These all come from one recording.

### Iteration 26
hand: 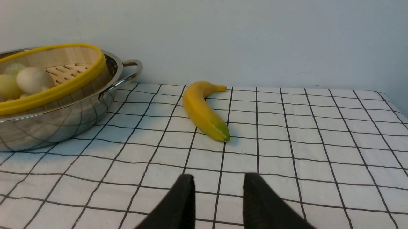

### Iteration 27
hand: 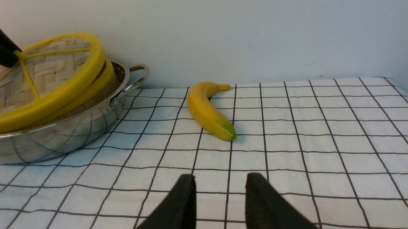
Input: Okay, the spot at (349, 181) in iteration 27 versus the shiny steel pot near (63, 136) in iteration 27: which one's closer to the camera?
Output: The spot at (349, 181) in iteration 27

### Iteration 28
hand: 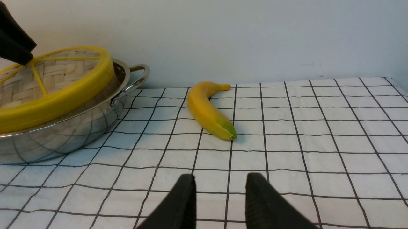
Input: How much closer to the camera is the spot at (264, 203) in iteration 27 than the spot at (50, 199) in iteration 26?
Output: 9.6 inches
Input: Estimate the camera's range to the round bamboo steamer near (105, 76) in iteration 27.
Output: 17.9 inches
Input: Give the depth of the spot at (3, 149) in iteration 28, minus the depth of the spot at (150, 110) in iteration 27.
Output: -6.5 inches
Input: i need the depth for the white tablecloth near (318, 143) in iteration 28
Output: 15.9 inches
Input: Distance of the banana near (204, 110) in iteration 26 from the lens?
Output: 17.8 inches
